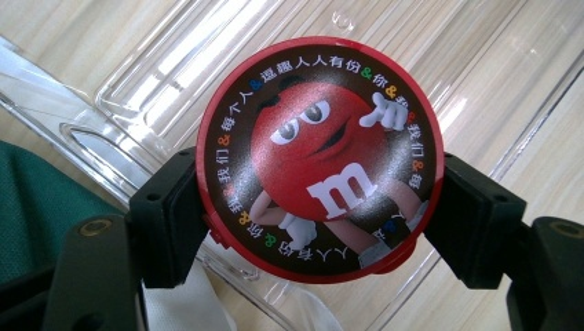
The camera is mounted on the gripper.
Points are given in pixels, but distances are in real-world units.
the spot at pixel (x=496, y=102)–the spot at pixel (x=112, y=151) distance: 22.6 centimeters
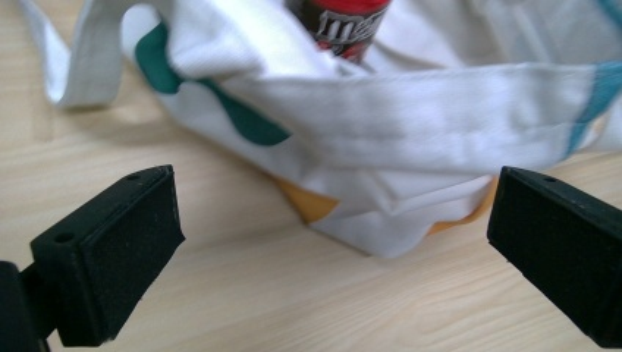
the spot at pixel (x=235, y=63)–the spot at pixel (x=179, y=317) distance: 12.5 centimeters
